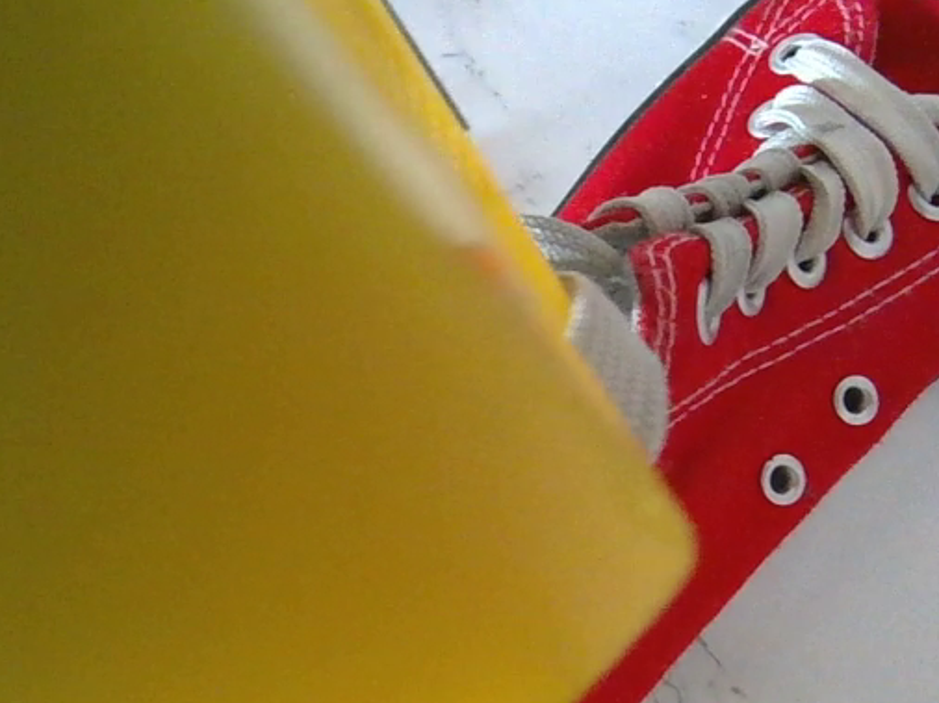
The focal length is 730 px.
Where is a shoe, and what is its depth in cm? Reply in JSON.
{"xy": [821, 271], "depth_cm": 12.1}
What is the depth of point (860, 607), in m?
0.144
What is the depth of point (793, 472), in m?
0.118
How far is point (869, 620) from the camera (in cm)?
14.3
